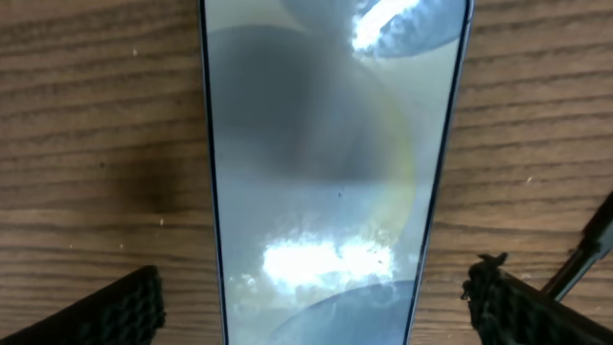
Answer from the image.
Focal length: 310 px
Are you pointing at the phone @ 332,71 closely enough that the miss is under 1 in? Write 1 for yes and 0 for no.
0
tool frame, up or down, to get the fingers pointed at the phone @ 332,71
Up.
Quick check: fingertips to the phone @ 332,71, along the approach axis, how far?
0.023 m forward.
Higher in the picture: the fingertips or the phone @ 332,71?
The phone @ 332,71.
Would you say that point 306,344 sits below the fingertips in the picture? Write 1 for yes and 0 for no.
1.
